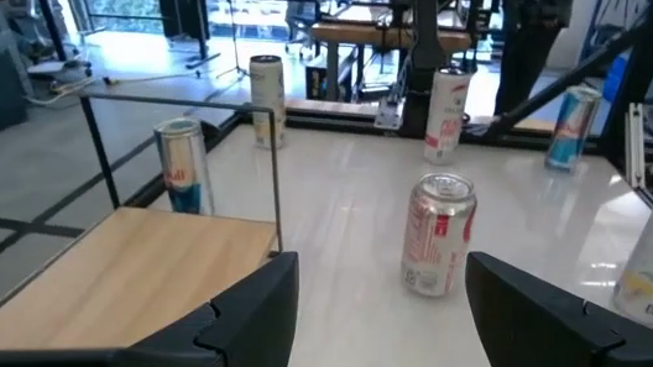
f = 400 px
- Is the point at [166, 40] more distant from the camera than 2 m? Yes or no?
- Yes
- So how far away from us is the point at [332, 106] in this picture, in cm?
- 92.3 cm
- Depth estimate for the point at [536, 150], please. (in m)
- 0.754 m
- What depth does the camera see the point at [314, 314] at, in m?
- 0.391 m
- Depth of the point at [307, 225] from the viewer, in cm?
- 53.1 cm
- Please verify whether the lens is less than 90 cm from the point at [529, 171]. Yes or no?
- Yes
